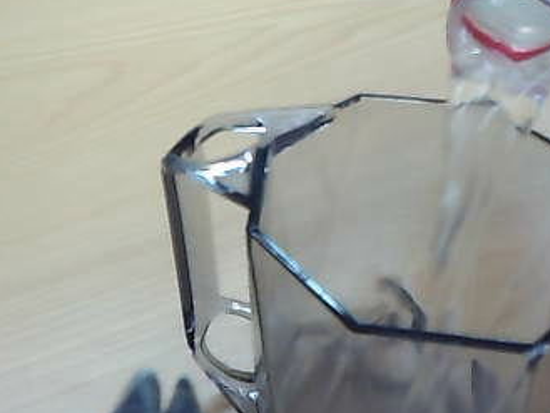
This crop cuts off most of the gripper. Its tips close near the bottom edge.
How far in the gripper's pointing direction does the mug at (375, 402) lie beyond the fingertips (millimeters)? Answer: 41 millimeters
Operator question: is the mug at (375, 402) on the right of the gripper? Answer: yes
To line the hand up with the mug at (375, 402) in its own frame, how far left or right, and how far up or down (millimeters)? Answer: right 36 millimeters and down 48 millimeters
